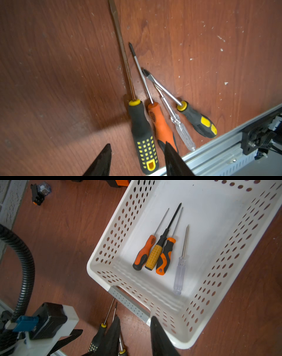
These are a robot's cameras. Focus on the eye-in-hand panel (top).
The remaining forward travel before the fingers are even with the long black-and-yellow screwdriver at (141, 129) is 2.4 cm.
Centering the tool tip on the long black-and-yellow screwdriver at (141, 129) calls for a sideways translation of 0.5 cm right.
